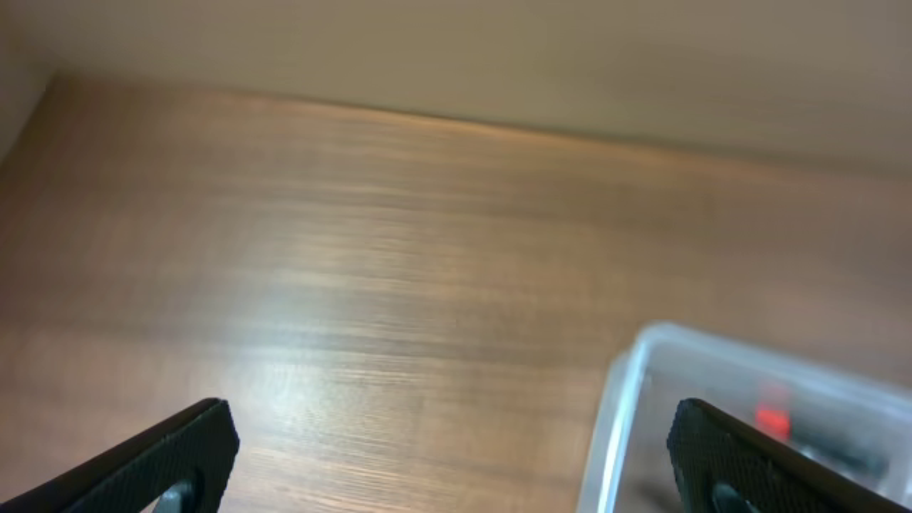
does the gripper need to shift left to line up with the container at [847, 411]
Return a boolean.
false

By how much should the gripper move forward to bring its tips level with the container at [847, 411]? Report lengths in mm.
~214 millimeters

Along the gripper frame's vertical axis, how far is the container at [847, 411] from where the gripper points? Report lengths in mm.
207 millimeters down

